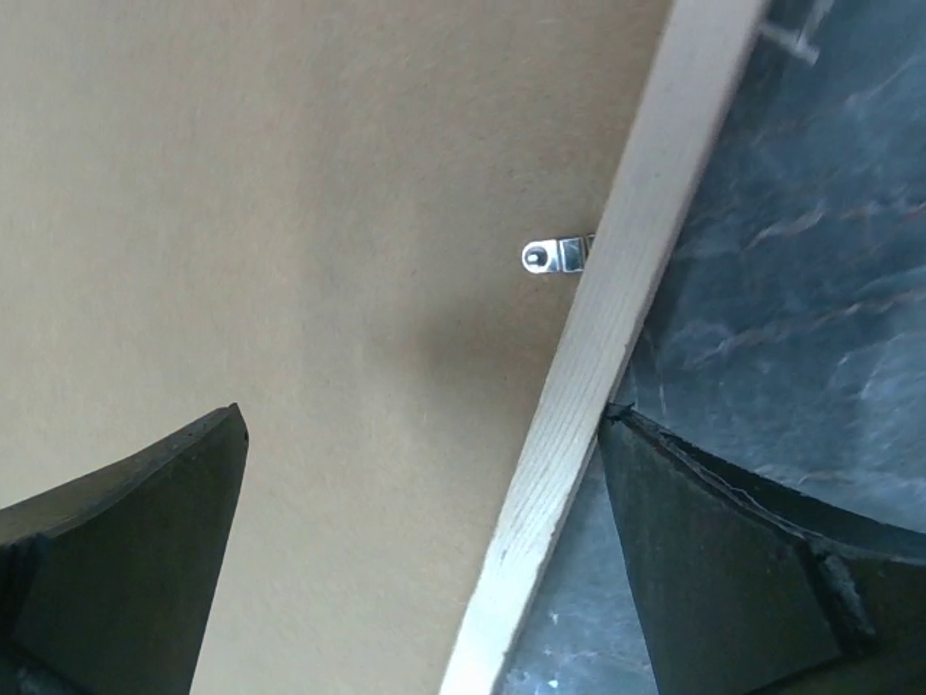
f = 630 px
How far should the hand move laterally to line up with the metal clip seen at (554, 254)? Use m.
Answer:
0.034 meters right
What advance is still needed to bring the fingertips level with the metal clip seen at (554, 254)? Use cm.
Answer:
3.9 centimeters
